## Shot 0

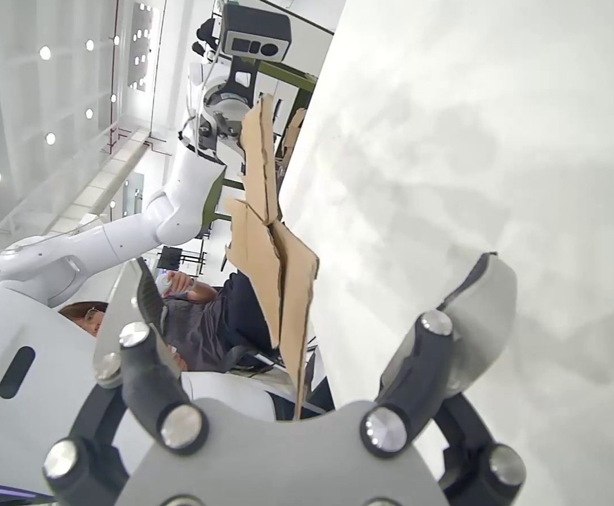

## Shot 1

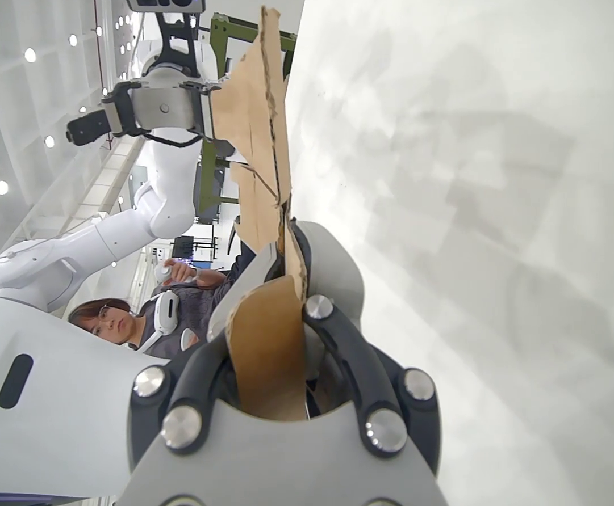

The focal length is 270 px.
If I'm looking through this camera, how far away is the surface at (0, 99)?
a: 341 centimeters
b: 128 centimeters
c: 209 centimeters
a
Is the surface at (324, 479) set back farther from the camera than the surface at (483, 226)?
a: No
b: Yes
a
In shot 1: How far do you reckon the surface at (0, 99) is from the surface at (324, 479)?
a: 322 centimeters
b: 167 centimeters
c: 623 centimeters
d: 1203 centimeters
c
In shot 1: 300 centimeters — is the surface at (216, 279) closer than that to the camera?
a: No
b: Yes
b
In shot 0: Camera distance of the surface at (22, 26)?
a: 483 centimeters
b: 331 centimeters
b
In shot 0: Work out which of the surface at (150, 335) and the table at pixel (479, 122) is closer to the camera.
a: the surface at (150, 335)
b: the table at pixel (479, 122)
a
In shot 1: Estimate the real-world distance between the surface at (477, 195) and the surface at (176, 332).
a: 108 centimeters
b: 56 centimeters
a
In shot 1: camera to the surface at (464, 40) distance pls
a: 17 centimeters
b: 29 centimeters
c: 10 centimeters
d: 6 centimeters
a
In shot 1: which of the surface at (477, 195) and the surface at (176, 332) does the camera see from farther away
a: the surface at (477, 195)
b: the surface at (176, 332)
b
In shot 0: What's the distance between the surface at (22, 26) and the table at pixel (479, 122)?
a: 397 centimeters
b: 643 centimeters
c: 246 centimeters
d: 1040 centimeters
b
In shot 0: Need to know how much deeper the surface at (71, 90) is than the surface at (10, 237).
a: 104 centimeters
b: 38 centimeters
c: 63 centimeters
c
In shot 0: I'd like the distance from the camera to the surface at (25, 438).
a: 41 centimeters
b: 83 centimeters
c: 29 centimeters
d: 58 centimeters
c
